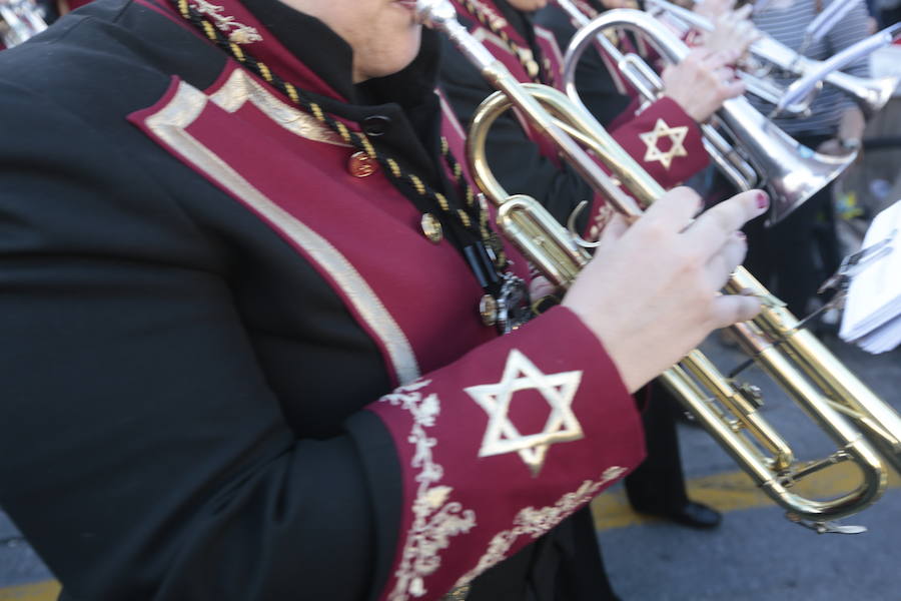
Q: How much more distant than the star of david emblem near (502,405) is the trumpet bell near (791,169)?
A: 19.6 inches
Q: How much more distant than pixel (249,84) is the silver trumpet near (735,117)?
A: 18.3 inches
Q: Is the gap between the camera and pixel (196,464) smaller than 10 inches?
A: No
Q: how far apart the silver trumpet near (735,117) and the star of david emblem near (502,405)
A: 25.7 inches
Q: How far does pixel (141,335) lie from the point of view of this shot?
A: 21.3 inches
